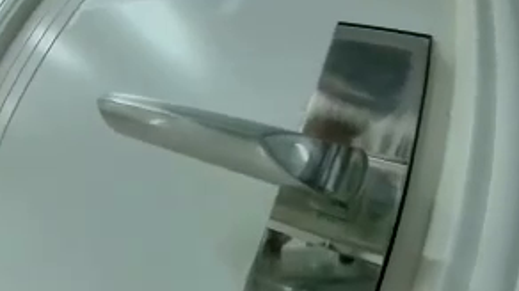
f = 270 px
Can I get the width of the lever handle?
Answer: 0.8 inches
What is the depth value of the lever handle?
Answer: 3.9 inches
